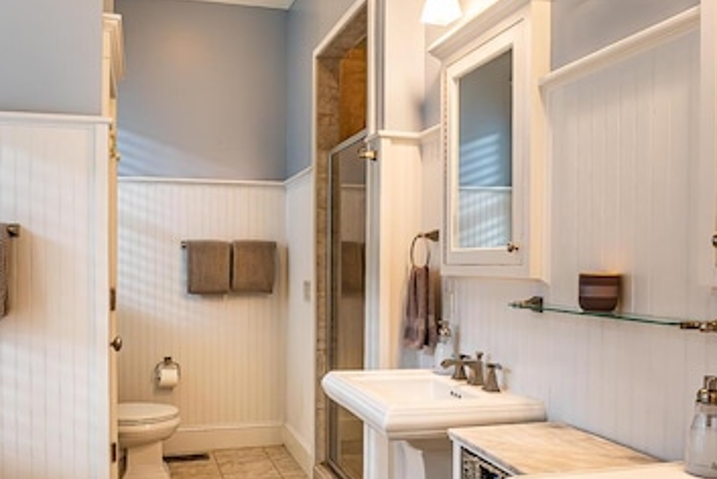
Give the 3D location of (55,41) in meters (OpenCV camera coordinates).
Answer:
(-1.17, -0.76, 2.81)

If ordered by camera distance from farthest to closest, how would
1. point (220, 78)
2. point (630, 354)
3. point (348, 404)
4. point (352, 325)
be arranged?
point (220, 78) → point (352, 325) → point (348, 404) → point (630, 354)

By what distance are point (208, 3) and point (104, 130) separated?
235cm

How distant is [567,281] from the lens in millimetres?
2067

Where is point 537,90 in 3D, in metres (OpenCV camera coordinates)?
(0.53, -0.44, 2.16)

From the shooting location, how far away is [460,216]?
2596 millimetres

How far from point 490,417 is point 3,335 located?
184 centimetres

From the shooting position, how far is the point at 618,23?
1.89m

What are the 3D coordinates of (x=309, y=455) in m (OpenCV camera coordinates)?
(-0.29, 1.29, 4.18)

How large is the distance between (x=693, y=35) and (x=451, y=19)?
1.19 meters

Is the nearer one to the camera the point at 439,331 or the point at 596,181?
the point at 596,181

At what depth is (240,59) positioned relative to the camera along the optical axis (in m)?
4.88

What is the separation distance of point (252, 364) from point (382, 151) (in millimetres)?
2288

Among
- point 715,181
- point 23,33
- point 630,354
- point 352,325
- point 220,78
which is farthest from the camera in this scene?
point 220,78

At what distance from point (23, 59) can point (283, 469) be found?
2753mm

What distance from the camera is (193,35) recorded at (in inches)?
189

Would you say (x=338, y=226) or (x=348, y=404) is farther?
(x=338, y=226)

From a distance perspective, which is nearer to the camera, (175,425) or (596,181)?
(596,181)

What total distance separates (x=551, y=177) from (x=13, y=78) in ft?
6.68

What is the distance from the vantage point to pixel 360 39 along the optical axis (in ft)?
12.2

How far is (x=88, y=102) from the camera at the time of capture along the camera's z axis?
9.21 feet

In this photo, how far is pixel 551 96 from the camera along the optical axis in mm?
2146

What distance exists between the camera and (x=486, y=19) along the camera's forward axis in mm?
2357
